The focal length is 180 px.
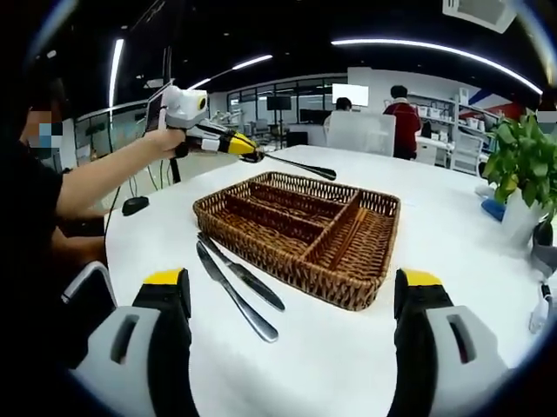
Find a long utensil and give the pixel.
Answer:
(296, 164)

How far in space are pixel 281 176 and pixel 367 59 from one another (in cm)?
503.0

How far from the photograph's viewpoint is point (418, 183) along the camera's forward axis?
0.57m

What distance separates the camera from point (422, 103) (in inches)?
118.84

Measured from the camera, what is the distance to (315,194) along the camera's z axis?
0.45 meters

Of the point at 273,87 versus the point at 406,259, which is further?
the point at 273,87

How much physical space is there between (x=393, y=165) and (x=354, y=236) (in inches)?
27.16

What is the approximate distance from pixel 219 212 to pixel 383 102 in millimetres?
4819

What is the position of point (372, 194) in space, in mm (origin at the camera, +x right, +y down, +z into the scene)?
(182, -2, 369)

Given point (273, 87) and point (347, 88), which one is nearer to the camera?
point (347, 88)

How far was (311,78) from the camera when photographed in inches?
185.79

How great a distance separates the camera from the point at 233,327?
0.529ft

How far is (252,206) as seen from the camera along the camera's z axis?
1.145 feet

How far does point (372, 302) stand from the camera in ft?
0.59

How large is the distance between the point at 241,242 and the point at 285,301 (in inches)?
4.19

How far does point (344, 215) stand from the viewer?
0.31m

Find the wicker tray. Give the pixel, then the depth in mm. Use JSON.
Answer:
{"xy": [300, 228], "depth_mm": 295}

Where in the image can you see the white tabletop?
[487, 287]

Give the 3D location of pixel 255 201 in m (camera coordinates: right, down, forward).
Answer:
(-0.079, 0.017, 0.445)

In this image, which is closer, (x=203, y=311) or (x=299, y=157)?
(x=203, y=311)
